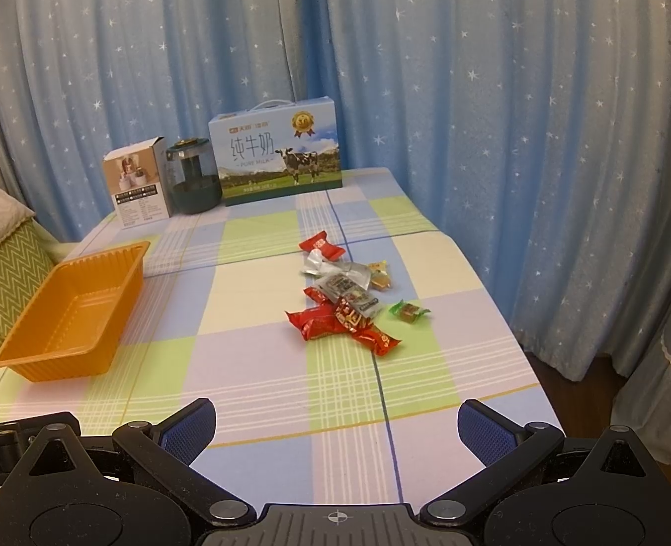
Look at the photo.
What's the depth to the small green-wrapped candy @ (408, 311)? Somewhere near 445 millimetres.
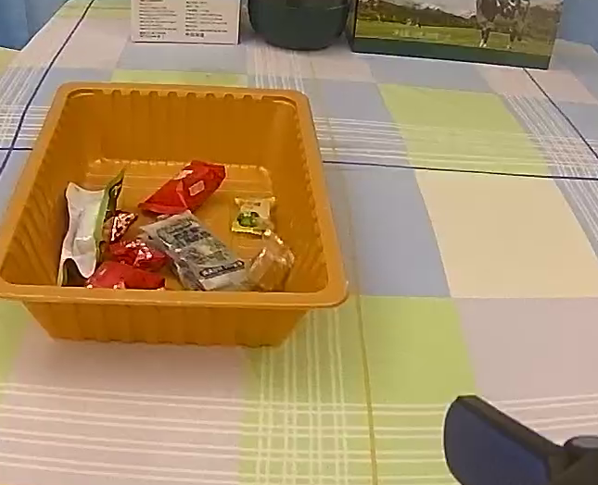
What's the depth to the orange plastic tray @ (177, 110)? Somewhere near 582 millimetres.
